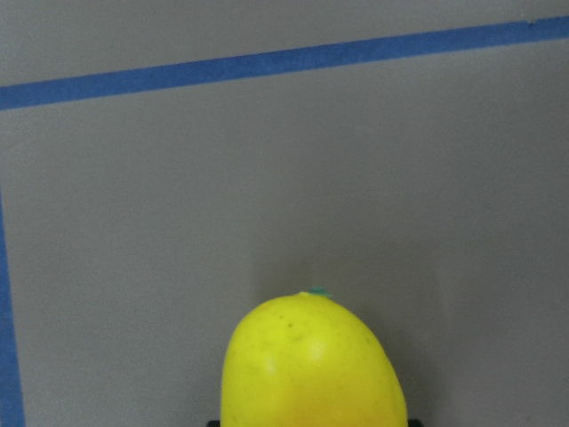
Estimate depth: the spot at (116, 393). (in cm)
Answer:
The spot at (116, 393) sits about 16.7cm away.
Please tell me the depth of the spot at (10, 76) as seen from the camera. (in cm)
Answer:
It's 17.0cm away.
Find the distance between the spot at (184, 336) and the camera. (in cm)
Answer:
Roughly 16.8cm.
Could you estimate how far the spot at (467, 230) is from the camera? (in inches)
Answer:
Looks like 6.7in.
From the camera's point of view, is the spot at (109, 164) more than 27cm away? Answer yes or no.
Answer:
No.
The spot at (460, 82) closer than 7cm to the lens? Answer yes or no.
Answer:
No.
